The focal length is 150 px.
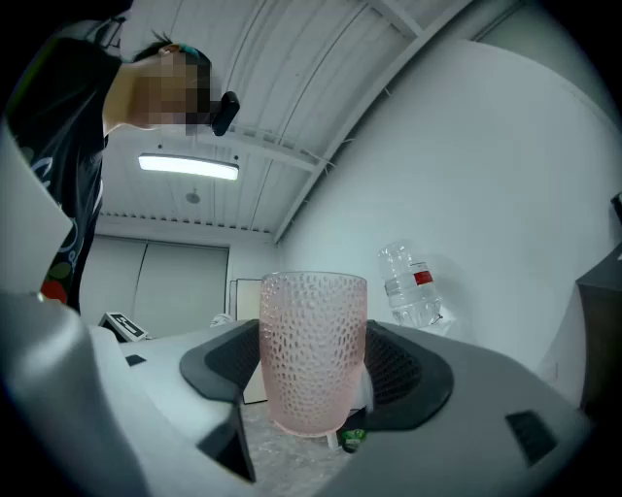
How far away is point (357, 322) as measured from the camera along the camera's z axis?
7.9 cm

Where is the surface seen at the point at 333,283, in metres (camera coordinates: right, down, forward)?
(0.012, 0.019, 0.076)

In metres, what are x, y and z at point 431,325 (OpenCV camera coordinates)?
(0.570, 0.373, 0.532)

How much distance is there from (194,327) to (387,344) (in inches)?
120.74

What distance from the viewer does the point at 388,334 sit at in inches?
2.63

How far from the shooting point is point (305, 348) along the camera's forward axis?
0.068m

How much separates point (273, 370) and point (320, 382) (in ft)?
0.090

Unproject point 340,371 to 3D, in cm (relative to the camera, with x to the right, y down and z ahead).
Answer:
(1.6, 7.0, 6.8)

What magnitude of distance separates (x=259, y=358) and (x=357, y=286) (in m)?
0.082

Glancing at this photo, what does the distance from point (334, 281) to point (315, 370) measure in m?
0.050

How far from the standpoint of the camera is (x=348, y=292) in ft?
0.257

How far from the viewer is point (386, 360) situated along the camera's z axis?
0.060 metres

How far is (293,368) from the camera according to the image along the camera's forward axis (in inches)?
2.60

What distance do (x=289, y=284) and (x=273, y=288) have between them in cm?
1.1

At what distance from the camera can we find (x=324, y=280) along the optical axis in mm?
75

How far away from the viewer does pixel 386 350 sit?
0.205 ft

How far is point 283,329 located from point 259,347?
1.22 inches

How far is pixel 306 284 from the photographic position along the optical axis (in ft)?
0.243
